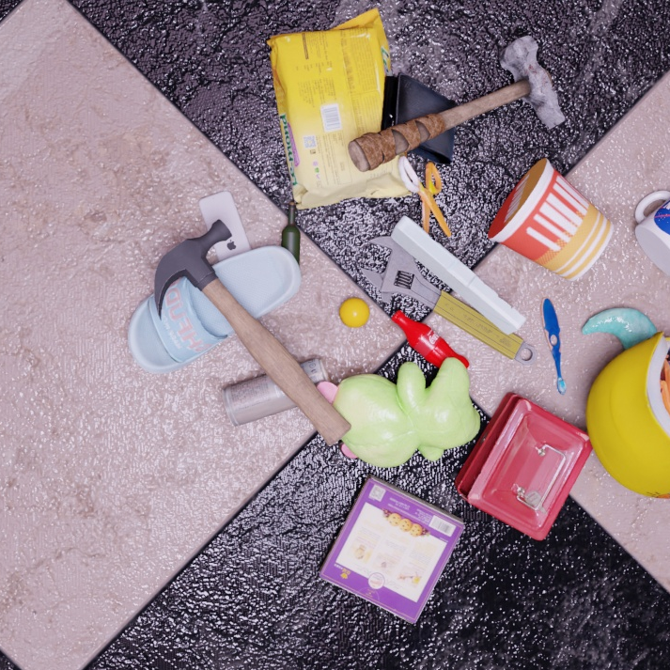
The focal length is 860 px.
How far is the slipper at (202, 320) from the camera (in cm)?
110.0
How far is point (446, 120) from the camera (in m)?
1.06
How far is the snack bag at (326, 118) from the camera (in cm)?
112.1
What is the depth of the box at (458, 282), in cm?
109.8
